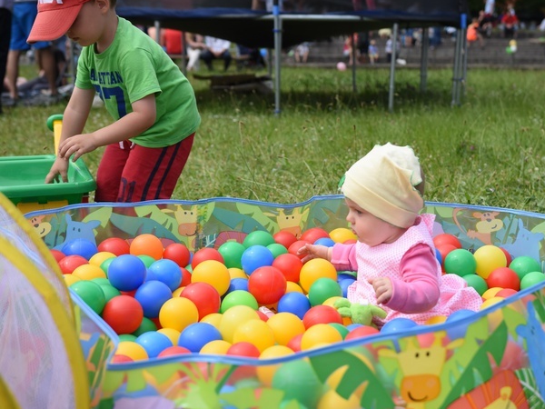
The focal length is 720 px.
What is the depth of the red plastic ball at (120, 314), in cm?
213.1
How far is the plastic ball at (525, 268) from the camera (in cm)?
257.4
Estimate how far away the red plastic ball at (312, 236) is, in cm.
291.4
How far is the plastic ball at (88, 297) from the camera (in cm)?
209.4
